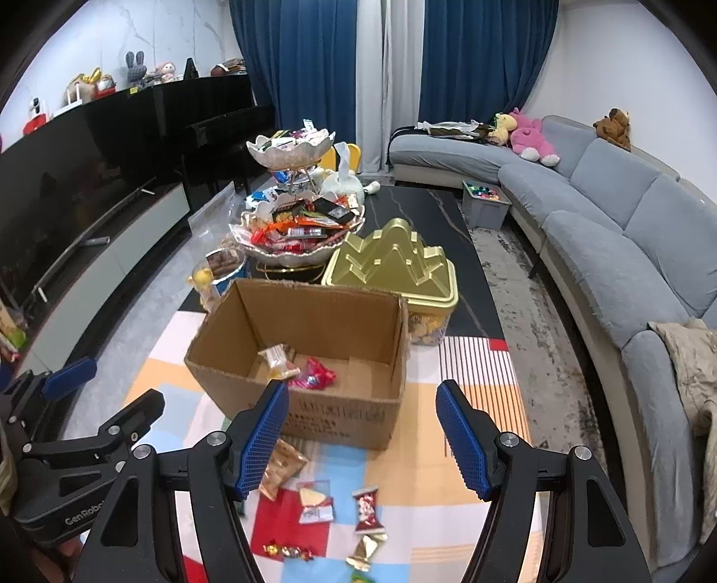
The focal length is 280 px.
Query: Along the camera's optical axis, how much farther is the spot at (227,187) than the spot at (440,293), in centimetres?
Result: 18 cm
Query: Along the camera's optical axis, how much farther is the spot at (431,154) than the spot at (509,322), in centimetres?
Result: 53 cm
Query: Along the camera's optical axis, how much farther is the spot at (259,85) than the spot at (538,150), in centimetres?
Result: 32 cm
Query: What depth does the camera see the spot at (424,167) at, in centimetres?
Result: 163 cm
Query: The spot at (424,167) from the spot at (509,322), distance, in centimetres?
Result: 118 cm
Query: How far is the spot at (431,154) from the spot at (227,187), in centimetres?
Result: 144 cm
